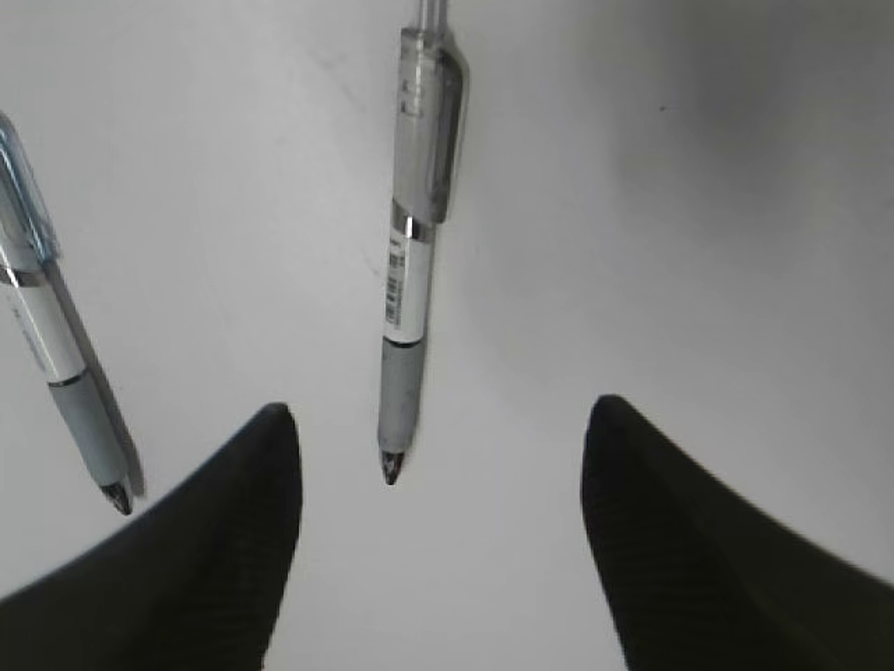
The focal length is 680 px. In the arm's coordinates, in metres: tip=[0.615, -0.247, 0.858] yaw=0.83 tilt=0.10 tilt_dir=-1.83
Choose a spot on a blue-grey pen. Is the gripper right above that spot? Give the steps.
Blue-grey pen: at (30, 248)
Going straight down, the gripper lands at: (463, 271)
Error right in the image ~ -0.118 m
Error up in the image ~ 0.006 m
Image right, in the arm's axes = (cos(yaw), sin(yaw)) = (cos(0.83), sin(0.83)) = (0.675, 0.738)
Image up, in the arm's axes = (-sin(yaw), cos(yaw)) = (-0.738, 0.675)
Move = error right * image right + error up * image up = -0.118 * (0.675, 0.738) + 0.006 * (-0.738, 0.675) = (-0.084, -0.083) m
Goal = tip + move = (0.615, -0.247) + (-0.084, -0.083) = (0.531, -0.330) m
Length of the move = sqrt((-0.084)**2 + (-0.083)**2) = 0.118 m
Lined up (within 0.02 m)? 0.118 >= 0.02, so no
